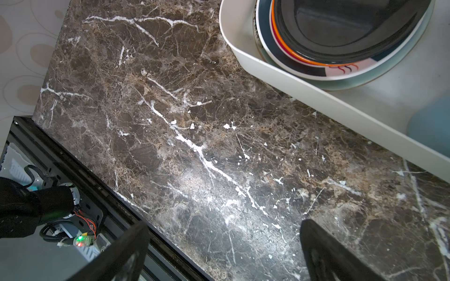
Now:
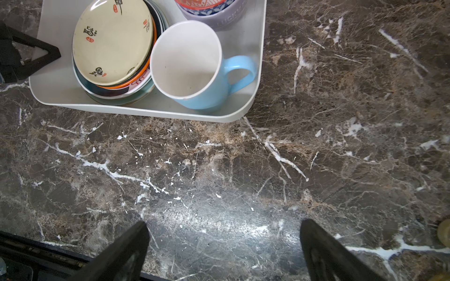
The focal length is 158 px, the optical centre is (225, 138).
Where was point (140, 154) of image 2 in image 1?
[246, 157]
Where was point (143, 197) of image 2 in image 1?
[235, 204]
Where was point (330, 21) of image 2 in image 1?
out of view
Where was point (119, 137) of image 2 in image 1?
[227, 126]
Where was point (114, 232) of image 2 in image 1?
[191, 222]
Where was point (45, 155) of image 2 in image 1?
[137, 108]
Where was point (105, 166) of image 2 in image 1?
[200, 149]
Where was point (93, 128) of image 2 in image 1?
[198, 103]
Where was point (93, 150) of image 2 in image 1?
[192, 127]
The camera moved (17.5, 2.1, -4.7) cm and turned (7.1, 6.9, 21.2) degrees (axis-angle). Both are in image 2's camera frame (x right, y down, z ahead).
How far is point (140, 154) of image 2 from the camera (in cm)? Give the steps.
In image 1: (246, 157)
Lens distortion: small
Corrected for the turn = (246, 157) rotated by (-7.1, -6.9, -21.2) degrees = (237, 171)
Disparity in x = 237 - 140 = 97 px
Pixels from centre = 237 - 225 = 12 px
Depth = (focal length * move right - pixels from centre * move ahead) / disparity = (158 * 17.5 - 12 * (-4.7)) / 97 = (2765 - (-56.4)) / 97 = 2821.4 / 97 = 29.1 cm
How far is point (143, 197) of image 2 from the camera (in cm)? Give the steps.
In image 1: (235, 204)
Lens distortion: small, but non-square pixels can throw off triangulation
Estimated depth ≈ 28.7 cm
